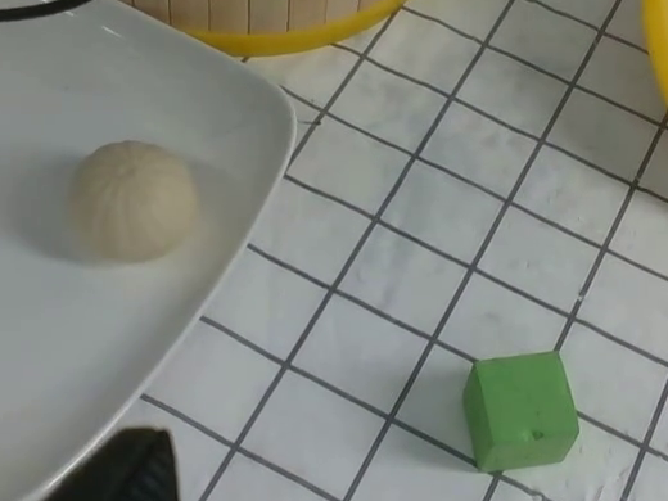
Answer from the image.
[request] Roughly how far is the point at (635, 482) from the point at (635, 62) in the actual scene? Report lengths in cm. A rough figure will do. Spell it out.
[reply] twenty-two centimetres
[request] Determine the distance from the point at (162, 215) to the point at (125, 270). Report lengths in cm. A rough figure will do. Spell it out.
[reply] three centimetres
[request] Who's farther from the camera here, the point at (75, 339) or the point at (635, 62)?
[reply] the point at (635, 62)
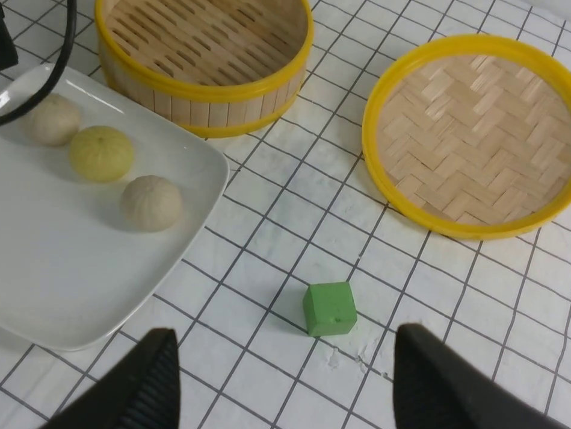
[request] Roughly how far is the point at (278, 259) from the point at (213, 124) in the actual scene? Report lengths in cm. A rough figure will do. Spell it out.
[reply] fifteen centimetres
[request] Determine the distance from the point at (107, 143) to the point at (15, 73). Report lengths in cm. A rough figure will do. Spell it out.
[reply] seventeen centimetres
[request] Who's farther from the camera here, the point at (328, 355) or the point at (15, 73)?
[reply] the point at (15, 73)
